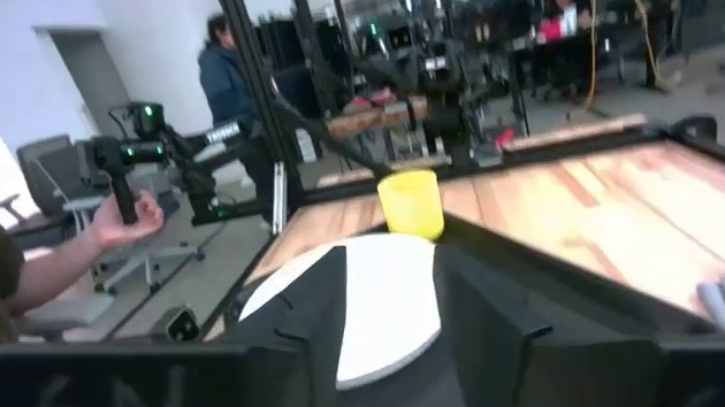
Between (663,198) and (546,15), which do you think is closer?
(663,198)

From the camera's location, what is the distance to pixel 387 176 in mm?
793

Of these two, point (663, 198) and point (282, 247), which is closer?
point (663, 198)

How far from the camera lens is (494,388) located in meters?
0.07

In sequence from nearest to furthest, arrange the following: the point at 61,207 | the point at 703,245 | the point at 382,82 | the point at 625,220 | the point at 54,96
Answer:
1. the point at 703,245
2. the point at 625,220
3. the point at 382,82
4. the point at 61,207
5. the point at 54,96

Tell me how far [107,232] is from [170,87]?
381.5 centimetres

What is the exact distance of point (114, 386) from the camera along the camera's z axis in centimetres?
3.4

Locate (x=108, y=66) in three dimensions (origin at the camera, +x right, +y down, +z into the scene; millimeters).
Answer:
(-2584, -1400, 3776)

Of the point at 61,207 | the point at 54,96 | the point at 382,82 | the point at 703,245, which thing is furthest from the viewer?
the point at 54,96

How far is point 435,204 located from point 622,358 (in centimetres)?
50.4

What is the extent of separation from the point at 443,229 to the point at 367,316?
0.691 ft

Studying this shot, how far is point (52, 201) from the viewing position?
249.6 centimetres

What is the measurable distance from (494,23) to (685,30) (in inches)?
69.67

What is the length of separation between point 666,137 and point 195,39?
4.02 metres

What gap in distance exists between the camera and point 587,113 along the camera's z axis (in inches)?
126.39

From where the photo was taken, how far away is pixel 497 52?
11.791 ft

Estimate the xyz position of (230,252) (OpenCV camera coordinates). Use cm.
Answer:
(-96.0, 35.6, 272.6)

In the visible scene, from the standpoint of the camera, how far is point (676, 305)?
12.06 inches

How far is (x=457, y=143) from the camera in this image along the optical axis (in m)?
0.73

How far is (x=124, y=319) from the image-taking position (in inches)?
87.11

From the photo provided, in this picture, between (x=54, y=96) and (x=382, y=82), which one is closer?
(x=382, y=82)

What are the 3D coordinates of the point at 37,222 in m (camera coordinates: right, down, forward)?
(-2.307, 0.135, 2.633)

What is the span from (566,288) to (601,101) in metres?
3.82
